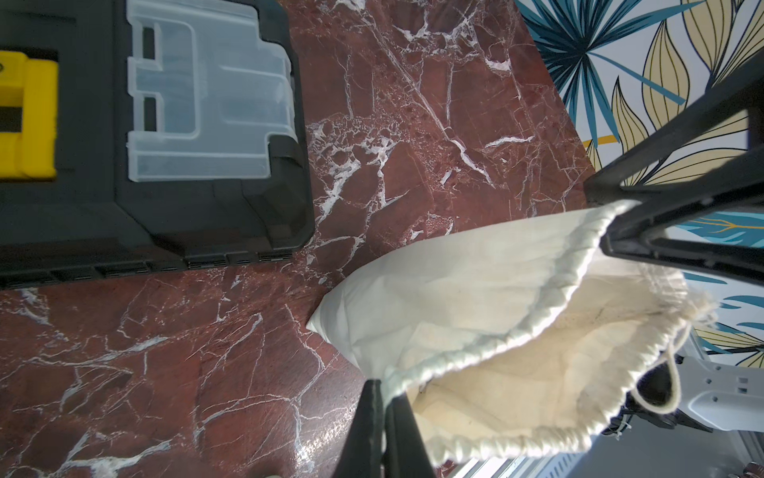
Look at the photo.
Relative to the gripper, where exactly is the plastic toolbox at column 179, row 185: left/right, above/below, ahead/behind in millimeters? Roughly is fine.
The move that takes the tool tip to the plastic toolbox, in its own frame, is 130 millimetres left, 39 millimetres up and 105 millimetres forward.
